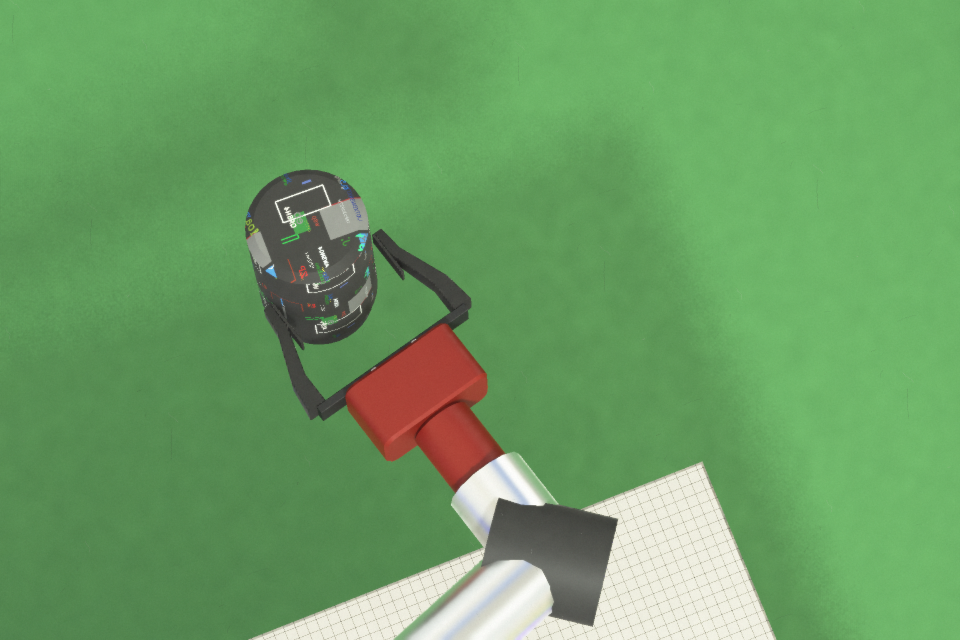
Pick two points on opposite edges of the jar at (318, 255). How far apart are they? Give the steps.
True size ≈ 8.3 cm
Endpoints: (254, 271), (371, 242)
Size in pixels = sqrt((371 - 254)^2 + (271 - 242)^2) = 121 px
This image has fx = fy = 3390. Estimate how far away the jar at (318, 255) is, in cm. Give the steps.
Depth = focal length * true size / size in pixels = 3390 * 8.3 / 121 = 232.5 cm
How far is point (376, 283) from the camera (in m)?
2.396
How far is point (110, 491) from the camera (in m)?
3.150
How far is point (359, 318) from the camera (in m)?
2.388
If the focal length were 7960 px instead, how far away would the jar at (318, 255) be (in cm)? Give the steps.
Depth = focal length * true size / size in pixels = 7960 * 8.3 / 121 = 546.0 cm
